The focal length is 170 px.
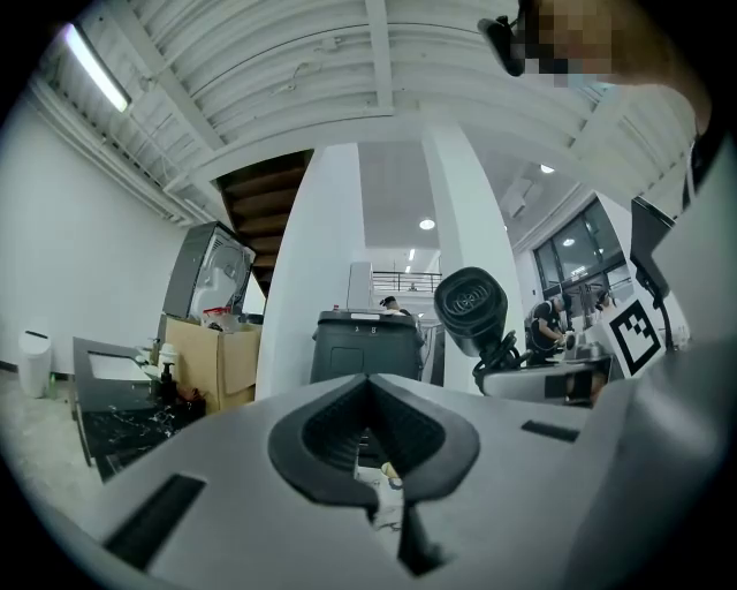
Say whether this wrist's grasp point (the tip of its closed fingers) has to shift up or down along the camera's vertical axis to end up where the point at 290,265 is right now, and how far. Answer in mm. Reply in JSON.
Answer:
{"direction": "up", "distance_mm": 195}

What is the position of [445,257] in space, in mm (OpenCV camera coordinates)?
(337, -152, 706)

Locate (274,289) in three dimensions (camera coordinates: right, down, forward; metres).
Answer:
(-0.469, -0.014, 0.819)

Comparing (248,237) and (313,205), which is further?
(248,237)

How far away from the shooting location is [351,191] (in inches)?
85.86

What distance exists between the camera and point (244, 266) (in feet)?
4.877

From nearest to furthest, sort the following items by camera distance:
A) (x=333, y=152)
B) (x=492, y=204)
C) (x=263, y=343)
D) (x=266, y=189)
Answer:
1. (x=492, y=204)
2. (x=263, y=343)
3. (x=333, y=152)
4. (x=266, y=189)

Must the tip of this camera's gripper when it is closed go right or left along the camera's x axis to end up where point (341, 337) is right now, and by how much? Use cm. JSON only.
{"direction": "left", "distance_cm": 13.2}

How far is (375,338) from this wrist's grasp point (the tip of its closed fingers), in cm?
71.0

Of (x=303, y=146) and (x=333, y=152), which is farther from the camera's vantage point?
(x=333, y=152)

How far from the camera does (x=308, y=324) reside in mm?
1083

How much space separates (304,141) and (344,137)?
32.8 cm

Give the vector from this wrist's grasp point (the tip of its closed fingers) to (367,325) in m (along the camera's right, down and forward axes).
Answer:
(-0.005, 0.105, 0.708)

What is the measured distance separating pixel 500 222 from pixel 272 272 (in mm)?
2657

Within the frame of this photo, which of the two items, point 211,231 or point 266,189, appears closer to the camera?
point 211,231

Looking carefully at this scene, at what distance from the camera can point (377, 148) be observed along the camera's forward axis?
336.9 cm

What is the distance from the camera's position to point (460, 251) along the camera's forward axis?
546 mm

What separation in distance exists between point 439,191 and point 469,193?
0.179 metres

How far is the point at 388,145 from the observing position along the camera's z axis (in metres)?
3.301

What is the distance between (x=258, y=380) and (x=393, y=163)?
4.886 m

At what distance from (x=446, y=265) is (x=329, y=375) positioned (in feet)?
2.368

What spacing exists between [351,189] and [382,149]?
7.805 feet

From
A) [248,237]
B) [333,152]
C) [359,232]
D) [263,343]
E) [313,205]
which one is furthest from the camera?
[359,232]

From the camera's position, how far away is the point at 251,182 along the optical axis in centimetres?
147.3

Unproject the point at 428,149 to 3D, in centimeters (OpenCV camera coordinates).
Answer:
(37.9, -88.1, 85.3)

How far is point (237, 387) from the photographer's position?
0.589 meters

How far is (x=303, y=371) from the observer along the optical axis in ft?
3.274
